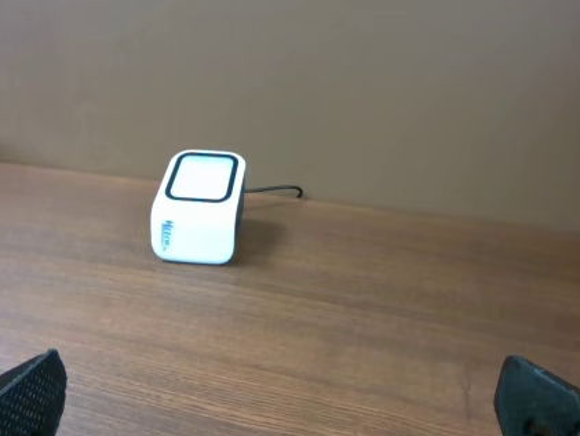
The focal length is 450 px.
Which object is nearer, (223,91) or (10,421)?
(10,421)

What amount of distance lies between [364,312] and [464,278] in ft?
0.444

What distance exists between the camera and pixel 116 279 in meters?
0.446

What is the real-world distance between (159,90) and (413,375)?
0.495 metres

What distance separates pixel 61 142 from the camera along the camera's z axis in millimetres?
695

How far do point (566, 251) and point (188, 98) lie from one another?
0.525 m

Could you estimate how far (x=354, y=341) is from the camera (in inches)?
15.09

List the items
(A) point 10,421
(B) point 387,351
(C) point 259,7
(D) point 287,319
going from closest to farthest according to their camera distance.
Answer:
(A) point 10,421 → (B) point 387,351 → (D) point 287,319 → (C) point 259,7

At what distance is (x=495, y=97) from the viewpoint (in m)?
0.540

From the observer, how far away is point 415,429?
0.307 metres

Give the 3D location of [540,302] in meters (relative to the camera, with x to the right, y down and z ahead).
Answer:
(0.249, 0.084, 0.447)

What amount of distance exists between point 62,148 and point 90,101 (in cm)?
10.0

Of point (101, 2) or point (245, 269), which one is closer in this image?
point (245, 269)

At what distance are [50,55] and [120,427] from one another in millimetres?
557

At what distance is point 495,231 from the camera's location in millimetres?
582

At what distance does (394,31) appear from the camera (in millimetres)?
531

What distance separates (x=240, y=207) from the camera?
489 mm

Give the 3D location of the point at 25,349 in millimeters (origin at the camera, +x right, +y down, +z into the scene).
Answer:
(-212, 106, 353)

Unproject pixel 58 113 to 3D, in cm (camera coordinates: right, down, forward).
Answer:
(-35.5, -16.0, 67.2)

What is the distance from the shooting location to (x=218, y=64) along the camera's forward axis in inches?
23.27

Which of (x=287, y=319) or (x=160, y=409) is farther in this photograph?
(x=287, y=319)

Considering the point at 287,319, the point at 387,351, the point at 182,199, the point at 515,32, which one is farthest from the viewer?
the point at 515,32

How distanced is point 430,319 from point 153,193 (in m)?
0.413
